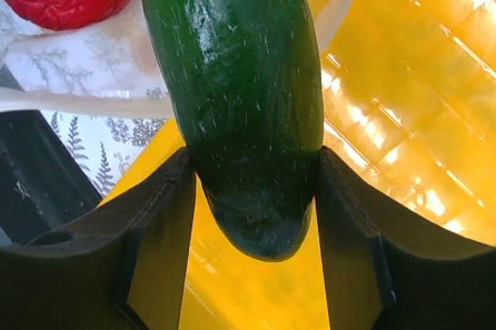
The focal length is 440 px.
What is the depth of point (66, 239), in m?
0.072
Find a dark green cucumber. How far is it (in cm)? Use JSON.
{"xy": [221, 18], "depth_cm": 10.9}
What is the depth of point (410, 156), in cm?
24.6
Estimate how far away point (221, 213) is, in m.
0.137
